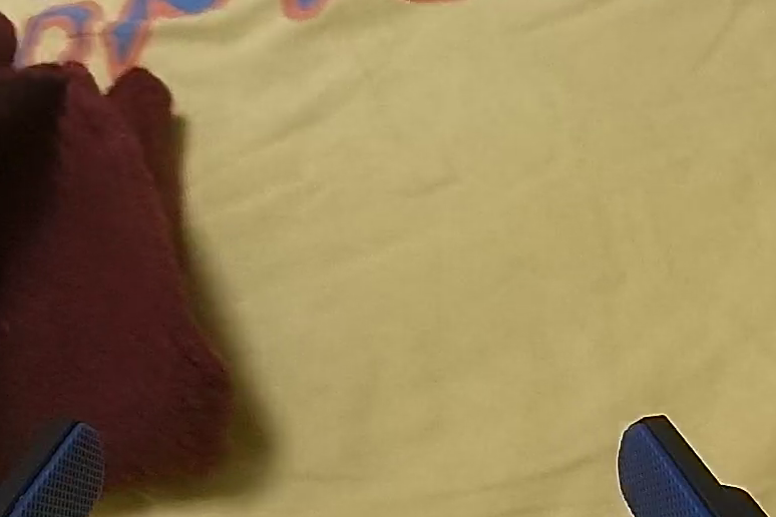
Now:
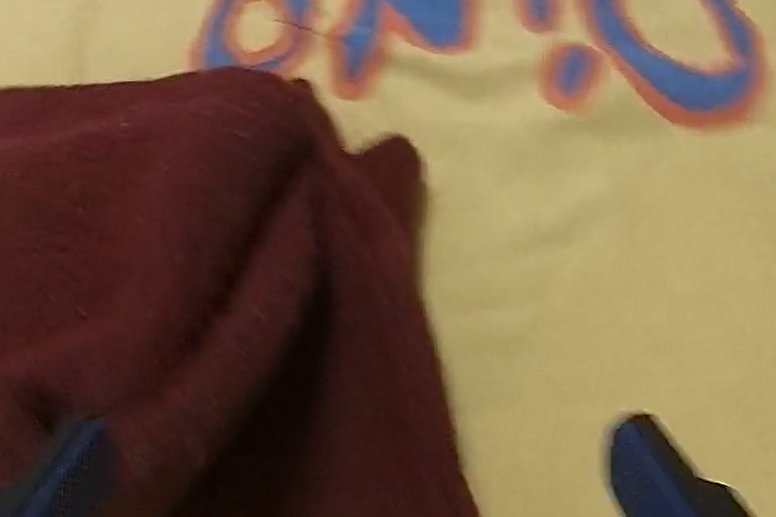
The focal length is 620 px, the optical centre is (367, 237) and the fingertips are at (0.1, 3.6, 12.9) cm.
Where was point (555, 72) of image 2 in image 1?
out of view
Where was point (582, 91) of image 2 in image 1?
[321, 2]
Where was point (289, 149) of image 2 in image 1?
[33, 93]
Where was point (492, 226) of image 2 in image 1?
[241, 130]
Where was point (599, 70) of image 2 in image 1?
out of view
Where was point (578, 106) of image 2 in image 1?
[319, 14]
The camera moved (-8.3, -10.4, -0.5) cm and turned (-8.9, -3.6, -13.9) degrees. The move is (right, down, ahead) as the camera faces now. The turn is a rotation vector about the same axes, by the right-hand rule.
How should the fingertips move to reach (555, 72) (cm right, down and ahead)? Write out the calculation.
Same point in image 1: out of view, so can't triangulate
Estimated depth ~ 32.2 cm
Right of the camera ~ 10.4 cm
Down from the camera ~ -9.1 cm
From the fingertips = (right, down, depth) - fingertips = (10.4, -9.1, 32.2) - (0.1, 3.6, 12.9) = (10.3, -12.7, 19.3) cm
Between the fingers? no
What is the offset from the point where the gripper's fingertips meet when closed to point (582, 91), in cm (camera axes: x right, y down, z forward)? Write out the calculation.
Same point in image 1: (321, 2)
Lens distortion: large, but it mostly cancels out here
With the camera's turn undone = (321, 2) rotated by (8.9, 3.6, 13.9) degrees = (432, -115)
Disparity in y = -115 - 91 = -206 px
Pixels from centre = -115 - 237 = -352 px
Depth = (focal length * move down - pixels from centre * move ahead) / disparity = (620 * (-10.4) - (-352) * (-0.5)) / (-206) = (-6448 - 176) / (-206) = -6624 / (-206) = 32.2 cm
Right of the camera ~ 11.9 cm
Down from the camera ~ -8.1 cm
From the fingertips = (right, down, depth) - fingertips = (11.9, -8.1, 32.2) - (0.1, 3.6, 12.9) = (11.8, -11.7, 19.3) cm
Between the fingers? no
